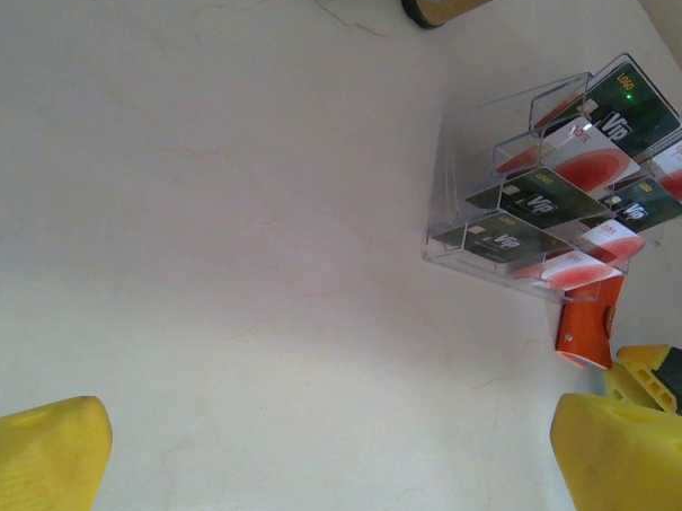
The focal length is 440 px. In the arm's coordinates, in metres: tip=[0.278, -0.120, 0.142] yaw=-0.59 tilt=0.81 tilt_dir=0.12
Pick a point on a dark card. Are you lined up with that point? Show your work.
Dark card: pixel (643, 205)
Going straight down, the gripper lands at: (150, 344)
Error right in the image ≈ 0.326 m
Error up in the image ≈ 0.075 m
Image right, in the arm's axes = (cos(yaw), sin(yaw)) = (cos(-0.59), sin(-0.59)) = (0.831, -0.556)
Image up, in the arm's axes = (-sin(yaw), cos(yaw)) = (0.556, 0.831)
Move = error right * image right + error up * image up = 0.326 * (0.831, -0.556) + 0.075 * (0.556, 0.831) = (0.313, -0.119) m
Target = tip + move = (0.278, -0.120) + (0.313, -0.119) = (0.591, -0.239) m
Length of the move = sqrt(0.313^2 + (-0.119)^2) = 0.335 m
Lined up (within 0.02 m)? 0.335 >= 0.02, so no
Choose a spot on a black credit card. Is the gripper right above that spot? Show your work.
Black credit card: pixel (499, 237)
Going straight down, the gripper lands at: (150, 344)
Error right in the image ≈ 0.216 m
Error up in the image ≈ 0.052 m
Image right, in the arm's axes = (cos(yaw), sin(yaw)) = (cos(-0.59), sin(-0.59)) = (0.831, -0.556)
Image up, in the arm's axes = (-sin(yaw), cos(yaw)) = (0.556, 0.831)
Move = error right * image right + error up * image up = 0.216 * (0.831, -0.556) + 0.052 * (0.556, 0.831) = (0.208, -0.077) m
Target = tip + move = (0.278, -0.120) + (0.208, -0.077) = (0.486, -0.197) m
Length of the move = sqrt(0.208^2 + (-0.077)^2) = 0.222 m
Lined up (within 0.02 m)? 0.222 >= 0.02, so no
